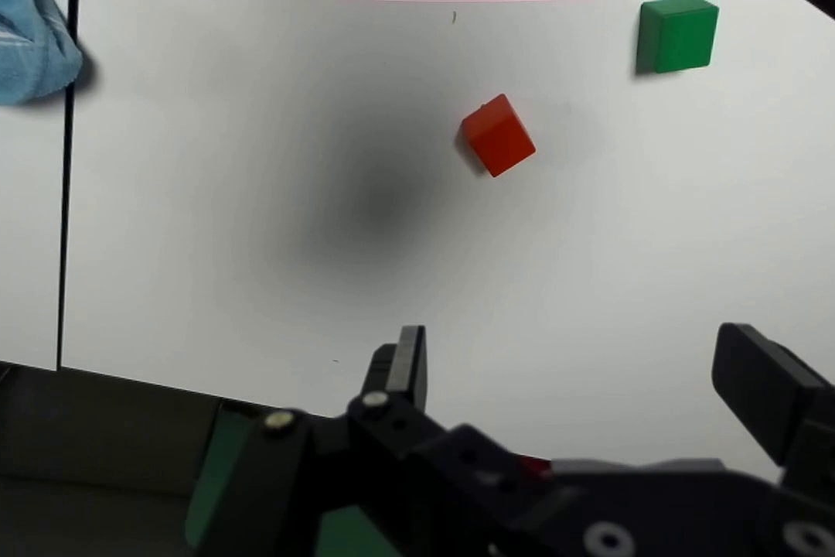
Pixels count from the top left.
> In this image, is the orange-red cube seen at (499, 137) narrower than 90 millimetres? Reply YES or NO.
YES.
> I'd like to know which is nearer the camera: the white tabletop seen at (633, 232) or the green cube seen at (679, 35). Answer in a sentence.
Between the white tabletop and the green cube seen at (679, 35), the one that comes first in depth is the green cube.
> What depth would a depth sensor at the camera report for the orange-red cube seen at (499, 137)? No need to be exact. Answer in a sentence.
The distance between the lens and the orange-red cube seen at (499, 137) is 500 millimetres.
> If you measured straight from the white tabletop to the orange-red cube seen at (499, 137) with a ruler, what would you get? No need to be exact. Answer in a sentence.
Going straight from the white tabletop to the orange-red cube seen at (499, 137) covers 242 millimetres.
